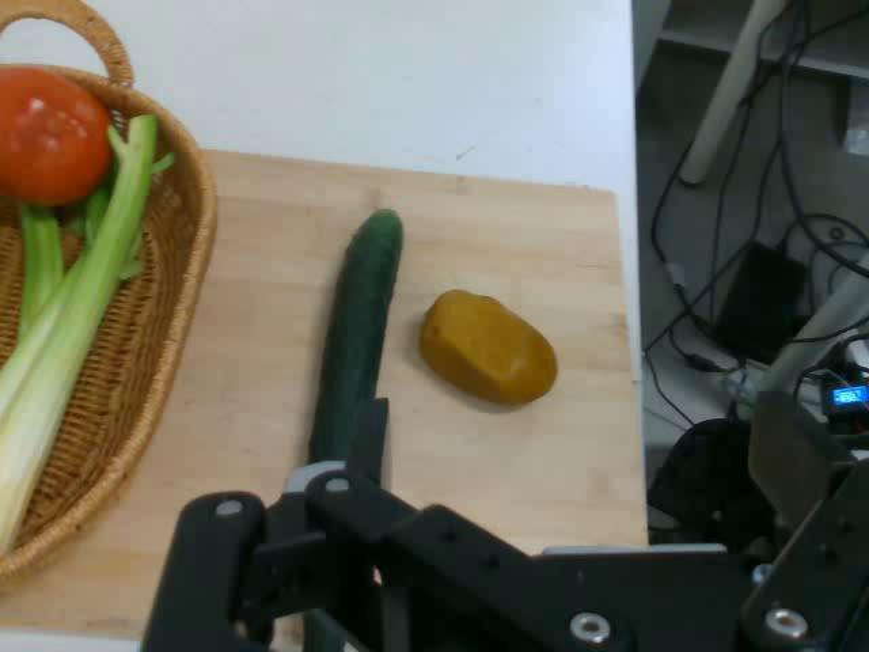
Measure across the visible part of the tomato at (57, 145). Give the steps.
Real size ≈ 8.3 cm
Opposite edges: (57, 74), (57, 205)
Apparent size = 205 − 74 = 131 px
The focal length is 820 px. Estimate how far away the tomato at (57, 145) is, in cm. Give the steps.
Distance = focal length × real size / apparent size = 820 × 8.3 / 131 = 52.0 cm
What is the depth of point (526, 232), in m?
0.627
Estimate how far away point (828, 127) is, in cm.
194.3
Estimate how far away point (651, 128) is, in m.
1.912
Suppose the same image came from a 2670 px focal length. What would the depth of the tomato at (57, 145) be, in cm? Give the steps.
Distance = focal length × real size / apparent size = 2670 × 8.3 / 131 = 169.2 cm
